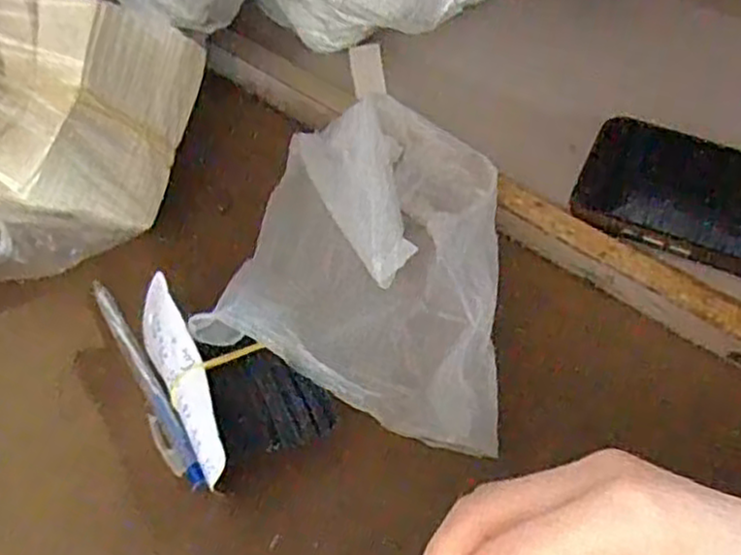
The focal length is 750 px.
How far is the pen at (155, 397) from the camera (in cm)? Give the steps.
Edges: (105, 286), (192, 488)
Real span parallel to the image plane ≈ 11.1 cm
Apparent span = √((192 - 105)² + (488 - 286)²) = 220 px
Distance = focal length × real span / apparent span = 750 × 11.1 / 220 = 37.8 cm
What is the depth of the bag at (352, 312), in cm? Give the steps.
Edges: (193, 316), (496, 457)
Real span parallel to the image plane ≈ 17.2 cm
Apparent span = √((496 - 193)² + (457 - 316)²) = 334 px
Distance = focal length × real span / apparent span = 750 × 17.2 / 334 = 38.6 cm
